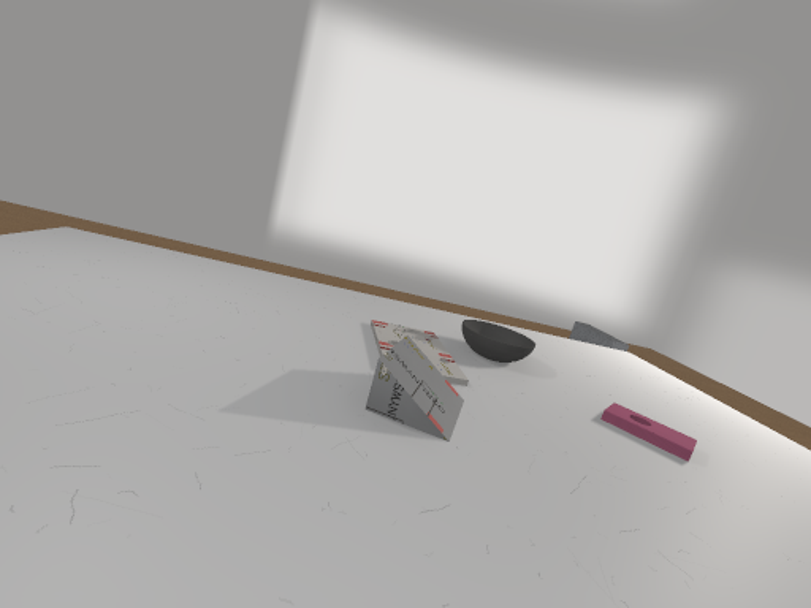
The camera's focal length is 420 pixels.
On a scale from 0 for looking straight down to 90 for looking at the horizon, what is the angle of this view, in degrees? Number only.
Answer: 78
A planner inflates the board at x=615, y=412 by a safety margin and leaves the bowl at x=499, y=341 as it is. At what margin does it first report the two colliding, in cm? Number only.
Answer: 13.2
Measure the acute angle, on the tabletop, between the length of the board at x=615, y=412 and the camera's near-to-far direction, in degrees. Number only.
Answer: 53
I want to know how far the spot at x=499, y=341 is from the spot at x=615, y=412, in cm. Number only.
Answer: 23.0
